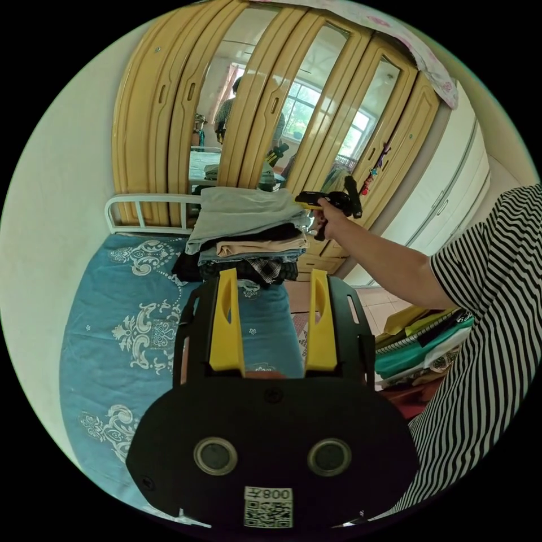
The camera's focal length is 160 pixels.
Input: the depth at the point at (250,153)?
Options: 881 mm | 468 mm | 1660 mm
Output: 881 mm
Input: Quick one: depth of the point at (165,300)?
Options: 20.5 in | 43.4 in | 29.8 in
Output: 29.8 in
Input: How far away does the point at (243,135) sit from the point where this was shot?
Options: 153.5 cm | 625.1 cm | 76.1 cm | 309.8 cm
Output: 76.1 cm
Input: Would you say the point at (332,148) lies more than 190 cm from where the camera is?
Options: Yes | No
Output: No
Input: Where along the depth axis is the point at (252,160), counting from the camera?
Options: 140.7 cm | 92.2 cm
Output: 92.2 cm
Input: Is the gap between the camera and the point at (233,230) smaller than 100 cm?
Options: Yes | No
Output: Yes
